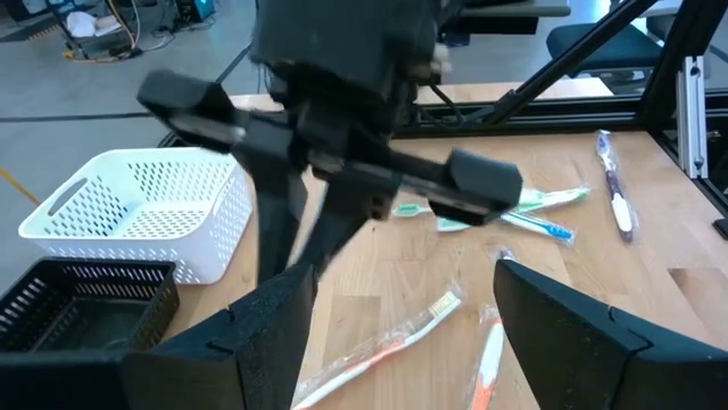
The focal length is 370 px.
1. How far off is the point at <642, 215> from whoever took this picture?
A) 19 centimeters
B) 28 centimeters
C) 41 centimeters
C
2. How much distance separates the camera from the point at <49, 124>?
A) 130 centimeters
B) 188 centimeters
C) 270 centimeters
C
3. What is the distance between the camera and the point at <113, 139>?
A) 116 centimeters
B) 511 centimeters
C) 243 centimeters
C
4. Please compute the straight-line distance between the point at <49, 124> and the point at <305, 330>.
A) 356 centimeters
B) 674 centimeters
A
